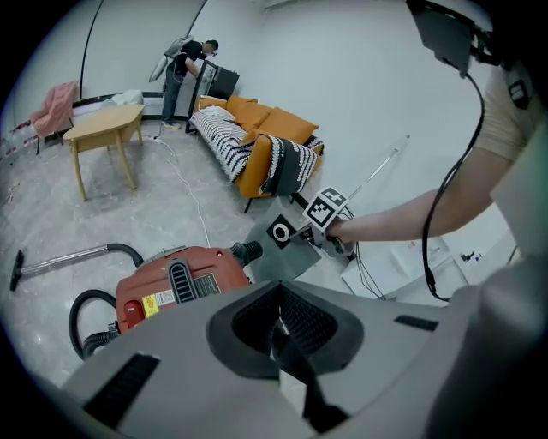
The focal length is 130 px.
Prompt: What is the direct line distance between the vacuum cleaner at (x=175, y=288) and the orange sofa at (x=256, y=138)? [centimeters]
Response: 75.0 centimeters

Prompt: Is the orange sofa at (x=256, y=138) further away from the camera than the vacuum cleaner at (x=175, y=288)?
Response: Yes

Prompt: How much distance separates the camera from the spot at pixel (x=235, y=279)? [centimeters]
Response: 21.9 centimeters

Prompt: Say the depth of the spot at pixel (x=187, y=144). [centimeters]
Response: 127.4 centimeters

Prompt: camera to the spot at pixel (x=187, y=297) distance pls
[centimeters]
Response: 14.3 centimeters

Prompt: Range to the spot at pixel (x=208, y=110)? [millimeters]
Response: 1142 millimeters

